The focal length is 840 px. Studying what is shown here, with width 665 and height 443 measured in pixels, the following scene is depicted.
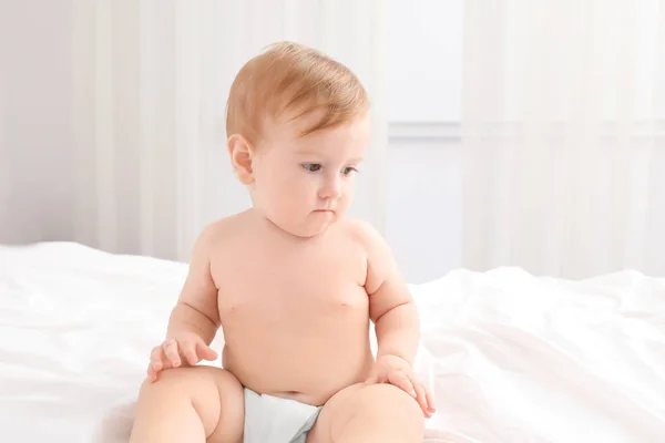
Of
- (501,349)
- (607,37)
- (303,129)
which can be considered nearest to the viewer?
(303,129)

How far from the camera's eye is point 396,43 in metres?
2.69

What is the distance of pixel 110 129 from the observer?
2.64 m

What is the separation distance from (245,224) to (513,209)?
163 cm

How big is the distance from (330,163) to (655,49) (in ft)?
6.02

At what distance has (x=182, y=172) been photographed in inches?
104

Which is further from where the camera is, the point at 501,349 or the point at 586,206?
the point at 586,206

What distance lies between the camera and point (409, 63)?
2.70 meters

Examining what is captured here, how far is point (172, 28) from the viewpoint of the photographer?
2.60 meters

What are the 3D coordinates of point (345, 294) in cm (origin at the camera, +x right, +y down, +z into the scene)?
(2, 9, 103)

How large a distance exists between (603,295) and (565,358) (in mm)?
416

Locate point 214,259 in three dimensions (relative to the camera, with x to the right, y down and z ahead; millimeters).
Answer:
(-152, 49, 1076)

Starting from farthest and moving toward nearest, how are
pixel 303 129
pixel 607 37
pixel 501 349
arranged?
pixel 607 37 > pixel 501 349 > pixel 303 129

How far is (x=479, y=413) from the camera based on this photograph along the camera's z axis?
107 cm

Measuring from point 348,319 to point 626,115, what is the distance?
1735 millimetres

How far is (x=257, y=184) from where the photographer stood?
1.03 meters

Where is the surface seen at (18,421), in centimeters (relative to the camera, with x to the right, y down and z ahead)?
(-37, 24, 99)

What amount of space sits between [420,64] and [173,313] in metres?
1.79

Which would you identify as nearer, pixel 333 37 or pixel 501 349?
pixel 501 349

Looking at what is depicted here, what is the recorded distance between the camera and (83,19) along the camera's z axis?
2.60 m

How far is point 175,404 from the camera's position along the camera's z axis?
91 cm

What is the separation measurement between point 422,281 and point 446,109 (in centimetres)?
58

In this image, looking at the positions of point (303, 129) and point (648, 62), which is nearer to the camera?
point (303, 129)
